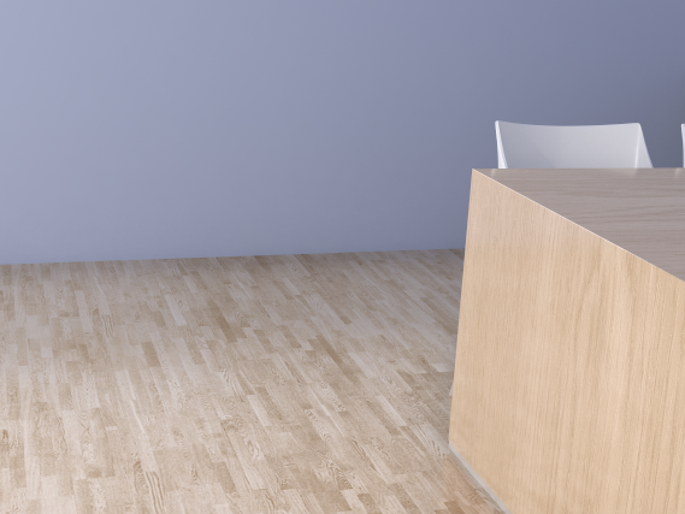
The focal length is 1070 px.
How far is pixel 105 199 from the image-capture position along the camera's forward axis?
3.98m

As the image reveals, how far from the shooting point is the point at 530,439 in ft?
7.38

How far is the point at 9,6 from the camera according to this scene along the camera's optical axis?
370 centimetres

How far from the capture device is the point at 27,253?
396cm

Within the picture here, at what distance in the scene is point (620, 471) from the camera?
75.1 inches

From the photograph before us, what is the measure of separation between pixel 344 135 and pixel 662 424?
258 centimetres

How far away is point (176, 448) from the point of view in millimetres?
2629

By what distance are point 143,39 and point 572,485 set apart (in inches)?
96.3

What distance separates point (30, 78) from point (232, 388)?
1.48 m

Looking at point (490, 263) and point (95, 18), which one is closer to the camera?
point (490, 263)

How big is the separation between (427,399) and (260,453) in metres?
0.56

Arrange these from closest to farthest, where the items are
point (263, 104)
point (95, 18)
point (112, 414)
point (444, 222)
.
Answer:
point (112, 414), point (95, 18), point (263, 104), point (444, 222)

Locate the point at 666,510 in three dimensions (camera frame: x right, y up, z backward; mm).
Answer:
(548, -431, -1772)

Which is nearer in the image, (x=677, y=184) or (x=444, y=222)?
(x=677, y=184)

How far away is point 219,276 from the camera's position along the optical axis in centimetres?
394

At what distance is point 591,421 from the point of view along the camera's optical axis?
6.56 ft

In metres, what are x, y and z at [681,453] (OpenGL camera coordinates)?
(0.56, -0.32, -1.72)

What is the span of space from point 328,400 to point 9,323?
1094 mm

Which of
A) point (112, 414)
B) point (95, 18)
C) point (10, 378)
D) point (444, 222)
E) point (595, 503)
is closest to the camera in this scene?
point (595, 503)

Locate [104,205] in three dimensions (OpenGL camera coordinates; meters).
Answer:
(-0.86, 0.19, -3.99)

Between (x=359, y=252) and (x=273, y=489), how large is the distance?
77.7 inches

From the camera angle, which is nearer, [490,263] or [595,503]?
[595,503]

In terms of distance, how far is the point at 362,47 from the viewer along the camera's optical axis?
4097mm
